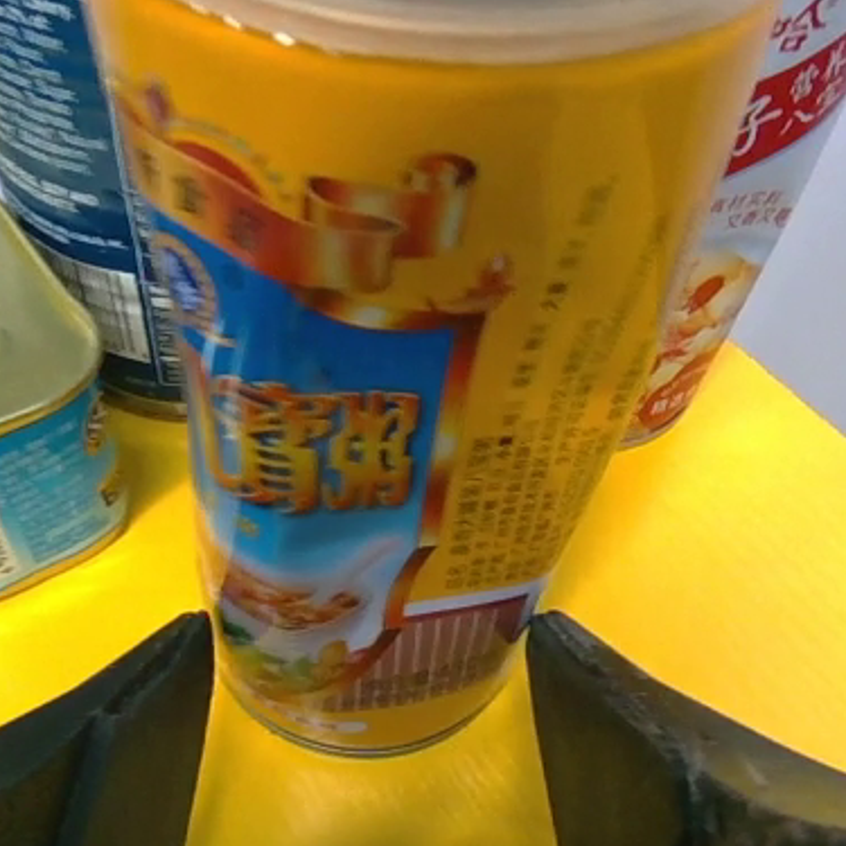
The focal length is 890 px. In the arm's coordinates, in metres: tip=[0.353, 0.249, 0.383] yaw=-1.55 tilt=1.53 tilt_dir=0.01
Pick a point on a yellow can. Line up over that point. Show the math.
Yellow can: pixel (425, 188)
Where the gripper would land: (365, 709)
Gap right in the image ~ 0.001 m
Gap up in the image ~ -0.016 m, after correcting for the viewing angle (in raw pixels, the point is above the landing spot)
Image right, in the arm's axes = (cos(yaw), sin(yaw)) = (cos(-1.55), sin(-1.55)) = (0.021, -1.000)
Image up, in the arm's axes = (-sin(yaw), cos(yaw)) = (1.000, 0.021)
Move = gap right * image right + gap up * image up = 0.001 * (0.021, -1.000) + (-0.016) * (1.000, 0.021) = (-0.016, -0.001) m
Goal = tip + move = (0.353, 0.249) + (-0.016, -0.001) = (0.337, 0.248) m
Length of the move = sqrt((-0.016)**2 + (-0.001)**2) = 0.016 m
Lined up before the move (within 0.02 m)? 0.016 < 0.02, so yes
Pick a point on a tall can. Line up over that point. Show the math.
Tall can: pixel (826, 30)
Where the gripper would land: (365, 709)
Gap right in the image ~ 0.068 m
Gap up in the image ~ 0.069 m
Image right, in the arm's axes = (cos(yaw), sin(yaw)) = (cos(-1.55), sin(-1.55)) = (0.021, -1.000)
Image up, in the arm's axes = (-sin(yaw), cos(yaw)) = (1.000, 0.021)
Move = gap right * image right + gap up * image up = 0.068 * (0.021, -1.000) + 0.069 * (1.000, 0.021) = (0.070, -0.067) m
Goal = tip + move = (0.353, 0.249) + (0.070, -0.067) = (0.423, 0.182) m
Length of the move = sqrt(0.070**2 + (-0.067)**2) = 0.097 m
Lined up before the move (within 0.02 m)? 0.097 >= 0.02, so no
